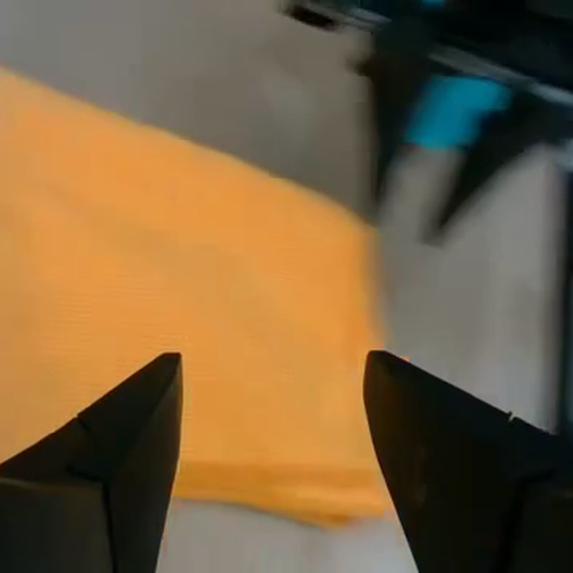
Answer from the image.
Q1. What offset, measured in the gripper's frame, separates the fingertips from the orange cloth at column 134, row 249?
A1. Left 4 cm, up 0 cm, forward 9 cm

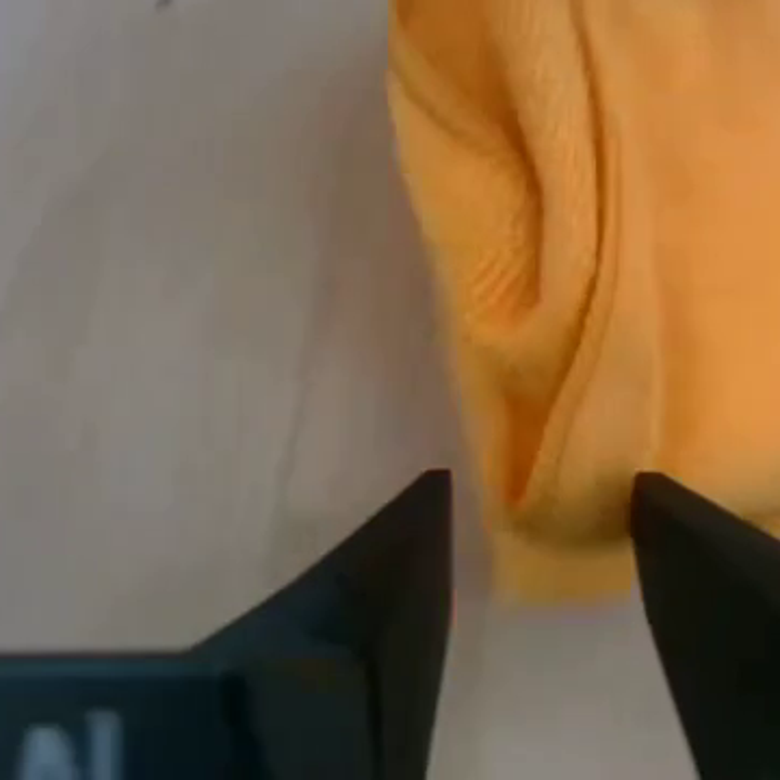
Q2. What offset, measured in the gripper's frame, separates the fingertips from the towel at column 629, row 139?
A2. Right 1 cm, up 5 cm, forward 3 cm

